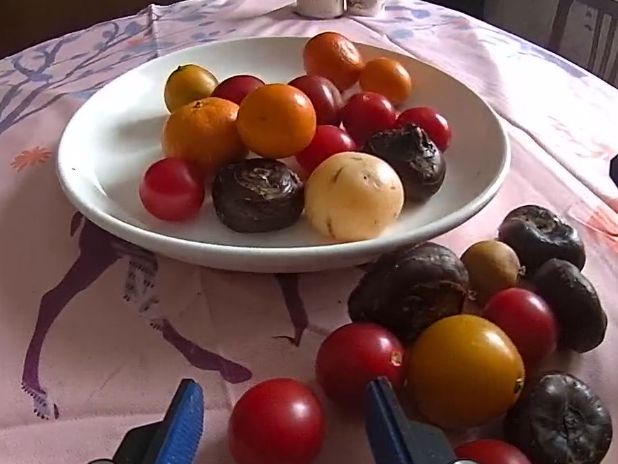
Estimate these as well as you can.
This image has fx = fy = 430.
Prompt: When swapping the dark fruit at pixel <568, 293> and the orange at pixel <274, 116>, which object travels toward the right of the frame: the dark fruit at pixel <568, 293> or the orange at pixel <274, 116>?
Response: the orange

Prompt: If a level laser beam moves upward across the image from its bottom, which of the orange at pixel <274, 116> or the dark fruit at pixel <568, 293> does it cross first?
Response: the dark fruit

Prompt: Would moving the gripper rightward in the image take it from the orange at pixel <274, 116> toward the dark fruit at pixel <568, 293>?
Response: yes

